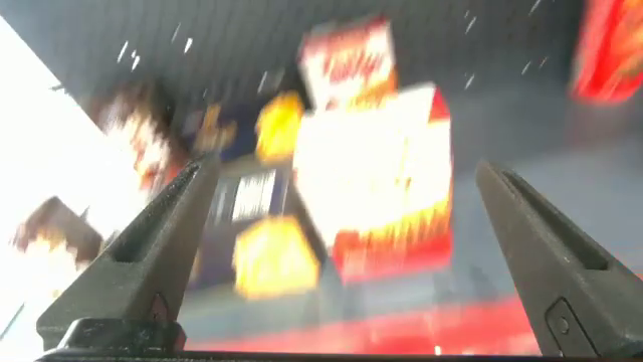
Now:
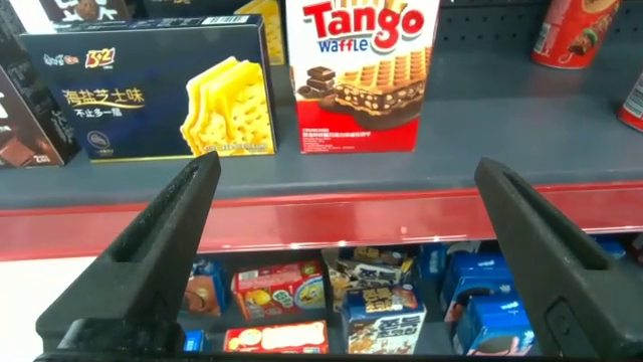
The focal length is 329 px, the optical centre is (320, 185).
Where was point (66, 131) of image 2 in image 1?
hidden
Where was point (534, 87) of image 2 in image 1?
[575, 138]
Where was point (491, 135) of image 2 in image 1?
hidden
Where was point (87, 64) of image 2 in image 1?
hidden
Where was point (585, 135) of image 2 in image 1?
[640, 207]
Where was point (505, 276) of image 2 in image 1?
hidden
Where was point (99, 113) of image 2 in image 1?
hidden
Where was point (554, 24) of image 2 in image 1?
[587, 60]
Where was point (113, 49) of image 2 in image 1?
hidden
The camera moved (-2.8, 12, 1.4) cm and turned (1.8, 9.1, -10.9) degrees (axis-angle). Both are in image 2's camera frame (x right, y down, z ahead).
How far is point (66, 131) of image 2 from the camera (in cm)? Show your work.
Match in image 1: hidden, so can't triangulate
Estimated depth: about 29.0 cm
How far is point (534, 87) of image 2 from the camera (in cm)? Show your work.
Match in image 1: (575, 138)
Lens distortion: small
With the camera's turn undone = (575, 138) rotated by (-1.8, -9.1, 10.9) degrees = (503, 192)
Parallax in y = 192 - 87 = 105 px
Pixels from centre = 192 - 185 = 7 px
Depth = (focal length * move down - pixels from centre * move ahead) / parallax = (329 * 12 - 7 * 1.4) / 105 = (3948 - 9.8) / 105 = 3938.2 / 105 = 37.5 cm
